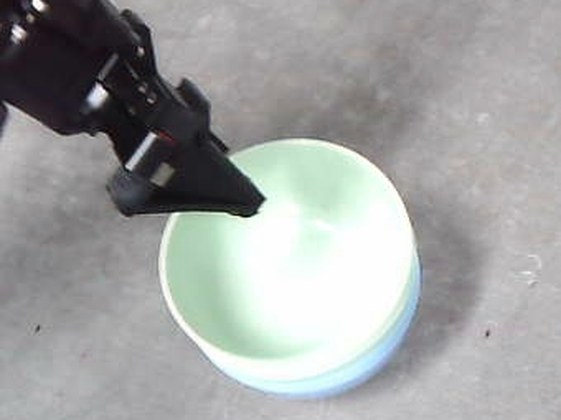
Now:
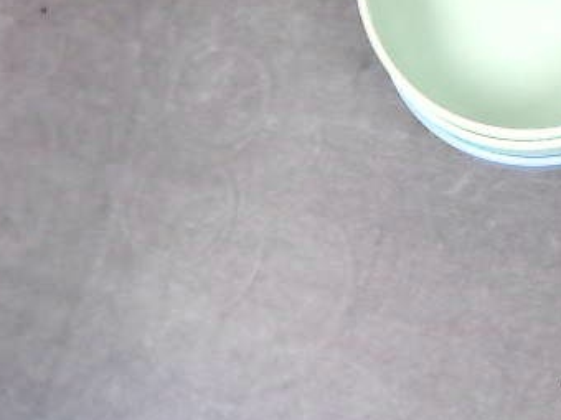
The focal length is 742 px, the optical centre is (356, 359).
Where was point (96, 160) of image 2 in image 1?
hidden
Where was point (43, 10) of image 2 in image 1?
hidden
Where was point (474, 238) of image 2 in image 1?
out of view
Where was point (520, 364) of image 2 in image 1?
out of view
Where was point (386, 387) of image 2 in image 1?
out of view
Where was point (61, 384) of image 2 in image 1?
out of view
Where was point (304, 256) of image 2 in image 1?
out of view
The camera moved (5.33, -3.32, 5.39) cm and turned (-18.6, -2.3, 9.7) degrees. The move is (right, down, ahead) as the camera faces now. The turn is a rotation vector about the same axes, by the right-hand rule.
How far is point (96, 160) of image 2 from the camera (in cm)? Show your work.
In image 1: hidden, so can't triangulate
Depth: about 40.1 cm
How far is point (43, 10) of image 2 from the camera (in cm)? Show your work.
In image 1: hidden, so can't triangulate
Depth: about 41.5 cm
